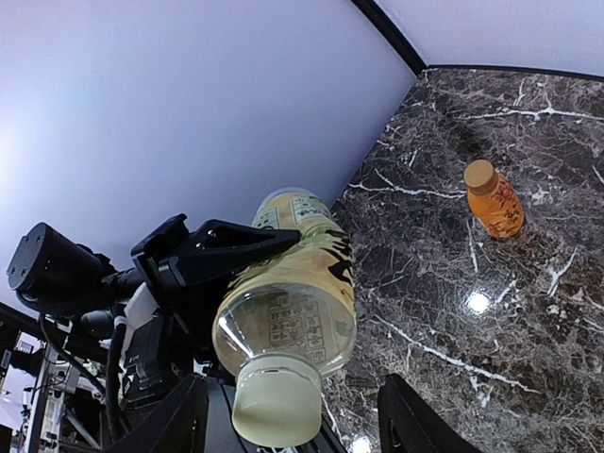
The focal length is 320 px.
Query: In pixel coordinates with the origin at the top-left and y increasing downward, which has the smaller y value: the close-up bottle at (284, 332) or the squat orange juice bottle at (494, 202)?
Result: the squat orange juice bottle
Query: Suppose this photo were printed on window glass so it reads correctly from indoors. Seen from outdoors, is the cream-white cap at (277, 395) to the left or right of the squat orange juice bottle at (494, 202)?
Result: right
Query: If the camera faces along -z, as in OpenGL, which would have the smaller z coordinate, the squat orange juice bottle at (494, 202) or the close-up bottle at (284, 332)?
Result: the squat orange juice bottle
Query: Reading the picture downward from its upper edge, which comes last, the close-up bottle at (284, 332) or the squat orange juice bottle at (494, 202)?
Result: the close-up bottle
Query: If this photo were rotated 90 degrees counterclockwise, would the cream-white cap at (277, 395) be below or above the squat orange juice bottle at (494, 202)?
Result: below
